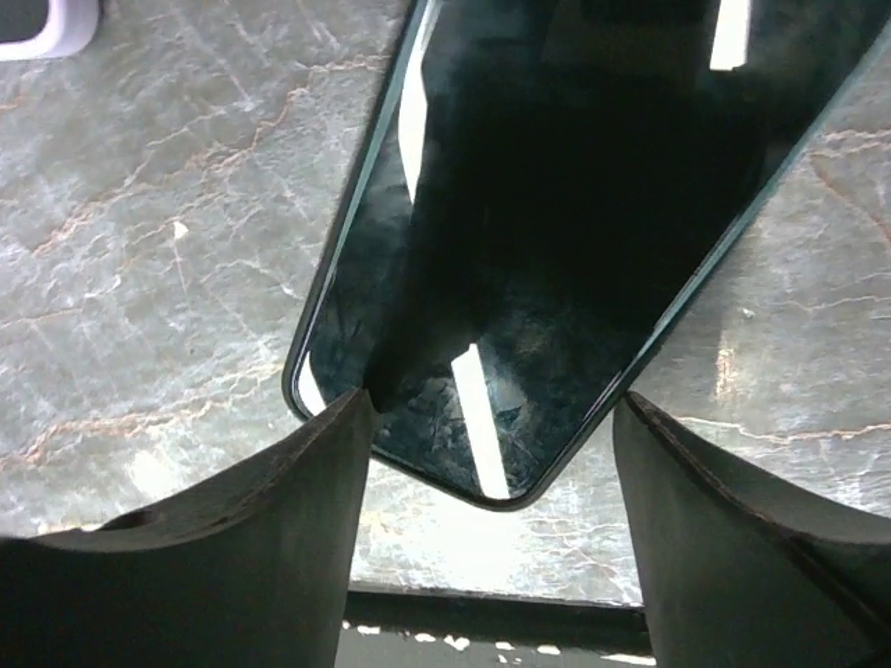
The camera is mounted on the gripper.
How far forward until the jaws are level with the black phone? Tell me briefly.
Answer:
Something like 1.9 centimeters.
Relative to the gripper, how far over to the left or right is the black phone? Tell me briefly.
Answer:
Roughly 1.9 centimeters to the right.
